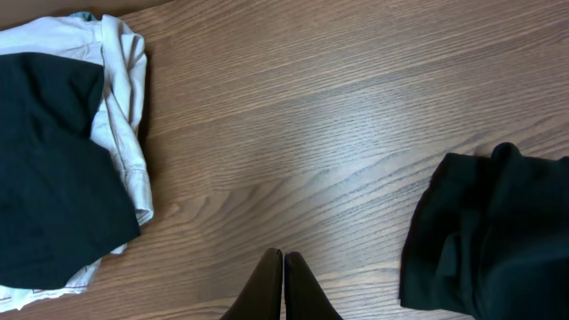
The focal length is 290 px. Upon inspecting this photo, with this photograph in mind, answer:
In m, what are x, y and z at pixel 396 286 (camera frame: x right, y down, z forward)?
(0.127, 0.143, 0.327)

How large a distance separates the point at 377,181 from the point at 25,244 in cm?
33.5

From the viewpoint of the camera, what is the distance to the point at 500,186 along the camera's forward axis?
0.29 metres

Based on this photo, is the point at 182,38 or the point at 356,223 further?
the point at 182,38

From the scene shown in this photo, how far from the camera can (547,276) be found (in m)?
0.29

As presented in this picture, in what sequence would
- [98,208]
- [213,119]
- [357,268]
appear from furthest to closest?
[213,119], [357,268], [98,208]

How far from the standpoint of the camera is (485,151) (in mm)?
327

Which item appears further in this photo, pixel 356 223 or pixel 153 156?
pixel 153 156

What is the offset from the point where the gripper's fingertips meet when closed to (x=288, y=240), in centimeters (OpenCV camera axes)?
(0.5, 6.0, 24.4)

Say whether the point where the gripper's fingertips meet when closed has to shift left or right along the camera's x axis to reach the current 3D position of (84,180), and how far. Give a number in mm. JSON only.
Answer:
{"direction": "left", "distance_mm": 167}

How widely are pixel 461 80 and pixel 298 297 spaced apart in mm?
360

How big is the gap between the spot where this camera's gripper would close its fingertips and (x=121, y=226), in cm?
20.8

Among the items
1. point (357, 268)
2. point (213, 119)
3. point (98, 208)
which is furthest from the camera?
point (213, 119)

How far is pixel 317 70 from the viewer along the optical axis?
348 millimetres

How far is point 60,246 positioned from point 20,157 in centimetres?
8.1

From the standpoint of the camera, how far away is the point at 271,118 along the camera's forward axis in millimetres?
350

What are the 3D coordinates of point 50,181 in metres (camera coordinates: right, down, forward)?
(-0.193, 0.017, 0.234)

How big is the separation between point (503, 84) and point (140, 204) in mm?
412

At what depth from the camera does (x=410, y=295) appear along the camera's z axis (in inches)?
12.34

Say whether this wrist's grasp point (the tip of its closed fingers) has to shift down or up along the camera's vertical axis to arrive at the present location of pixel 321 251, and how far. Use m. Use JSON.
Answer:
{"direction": "down", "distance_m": 0.071}

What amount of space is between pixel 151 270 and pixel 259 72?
10.88 inches

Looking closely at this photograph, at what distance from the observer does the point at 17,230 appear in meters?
0.23

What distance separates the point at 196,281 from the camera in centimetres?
34.6

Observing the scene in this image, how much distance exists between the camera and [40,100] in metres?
0.25

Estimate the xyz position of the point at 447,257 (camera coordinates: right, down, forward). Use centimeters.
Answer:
(17.1, 10.2, 30.1)

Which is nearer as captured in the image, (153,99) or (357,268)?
(357,268)

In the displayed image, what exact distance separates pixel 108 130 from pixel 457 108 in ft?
1.23
